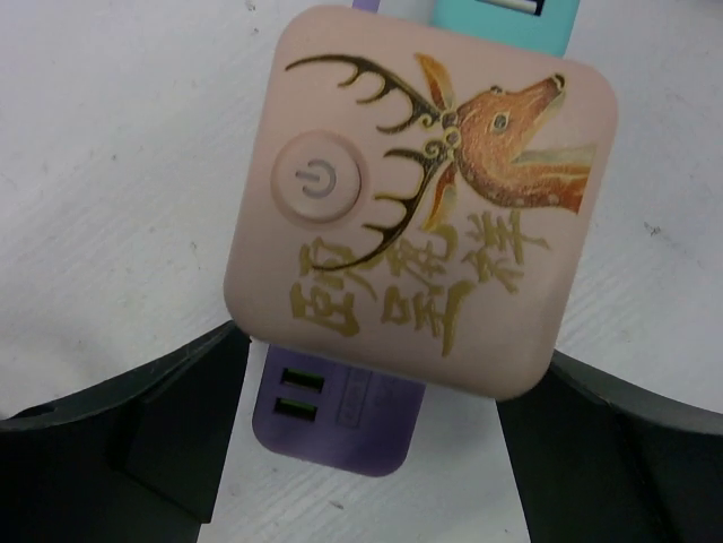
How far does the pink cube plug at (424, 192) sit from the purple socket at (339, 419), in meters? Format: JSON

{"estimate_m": 0.087}

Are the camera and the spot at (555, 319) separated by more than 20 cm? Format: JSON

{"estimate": false}

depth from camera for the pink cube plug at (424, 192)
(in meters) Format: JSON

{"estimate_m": 0.067}

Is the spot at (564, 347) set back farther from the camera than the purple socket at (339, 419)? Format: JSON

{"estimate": true}

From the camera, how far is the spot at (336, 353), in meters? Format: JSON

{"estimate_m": 0.071}

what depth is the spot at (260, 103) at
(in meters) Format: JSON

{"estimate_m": 0.154}

